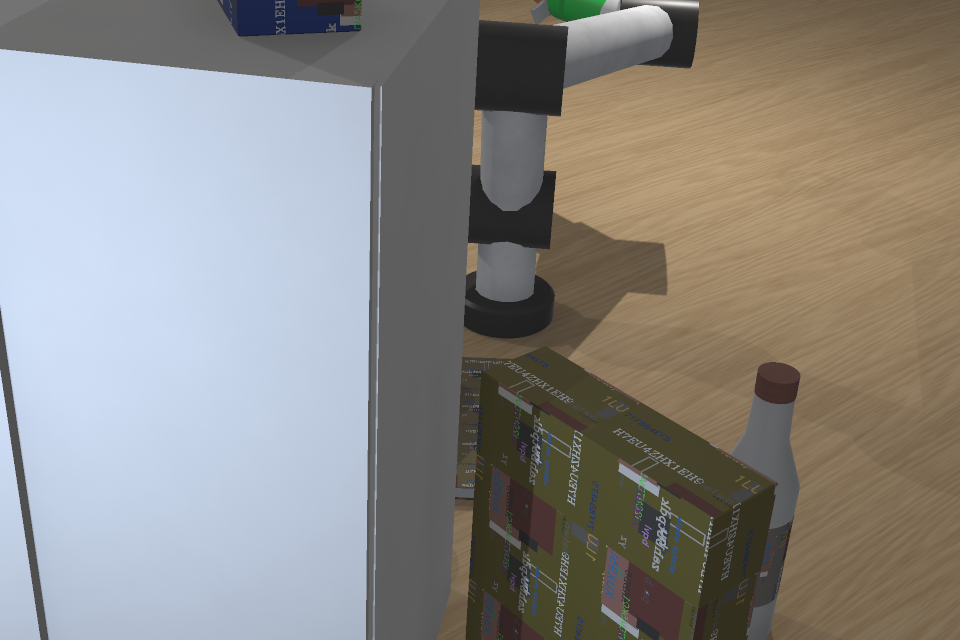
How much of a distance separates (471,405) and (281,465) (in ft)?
1.976

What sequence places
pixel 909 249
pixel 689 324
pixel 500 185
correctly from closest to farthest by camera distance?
1. pixel 500 185
2. pixel 689 324
3. pixel 909 249

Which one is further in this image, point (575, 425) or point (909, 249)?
point (909, 249)

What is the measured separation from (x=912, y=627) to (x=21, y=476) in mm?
700

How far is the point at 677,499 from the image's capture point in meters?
0.714

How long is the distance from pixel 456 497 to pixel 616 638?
0.371m

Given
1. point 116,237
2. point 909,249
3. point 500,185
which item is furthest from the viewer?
point 909,249

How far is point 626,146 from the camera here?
1.955 m

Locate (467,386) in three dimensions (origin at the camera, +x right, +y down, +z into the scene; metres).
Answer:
(-0.013, 0.067, 1.290)

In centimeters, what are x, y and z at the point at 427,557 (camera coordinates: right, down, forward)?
(-3.6, 16.4, 88.4)

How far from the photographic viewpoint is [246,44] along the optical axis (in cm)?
60.8

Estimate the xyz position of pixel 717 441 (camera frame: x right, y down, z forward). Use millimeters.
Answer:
(232, 119, 1249)

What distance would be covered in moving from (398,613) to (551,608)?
108mm

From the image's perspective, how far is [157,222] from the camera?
60.9 cm

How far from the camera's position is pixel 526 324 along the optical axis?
140.2 centimetres

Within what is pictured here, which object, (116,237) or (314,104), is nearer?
(314,104)

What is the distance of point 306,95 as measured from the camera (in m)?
0.566

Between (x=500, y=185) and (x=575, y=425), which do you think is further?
(x=500, y=185)

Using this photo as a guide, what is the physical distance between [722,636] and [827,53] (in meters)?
1.905

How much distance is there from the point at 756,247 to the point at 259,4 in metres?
1.140

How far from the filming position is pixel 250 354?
2.085 ft

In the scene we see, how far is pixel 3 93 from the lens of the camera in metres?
0.591

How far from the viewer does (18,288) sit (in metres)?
0.641
